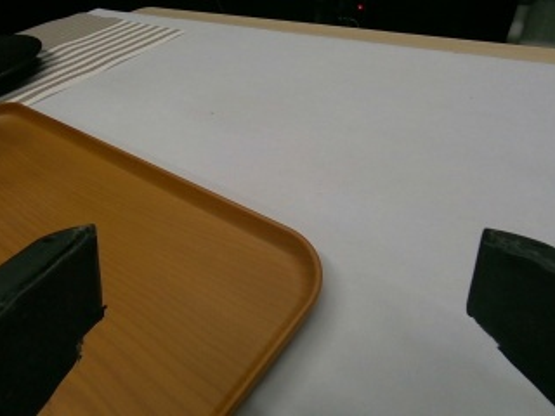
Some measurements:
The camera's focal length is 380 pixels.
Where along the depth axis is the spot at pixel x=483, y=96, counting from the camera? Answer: 12.4 inches
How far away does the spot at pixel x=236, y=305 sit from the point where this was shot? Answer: 7.1 inches
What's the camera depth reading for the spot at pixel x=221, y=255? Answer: 8.0 inches
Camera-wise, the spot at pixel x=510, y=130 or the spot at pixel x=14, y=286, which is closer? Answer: the spot at pixel x=14, y=286
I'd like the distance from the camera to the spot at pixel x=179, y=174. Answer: 10.4 inches
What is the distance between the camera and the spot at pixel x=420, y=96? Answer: 12.6 inches
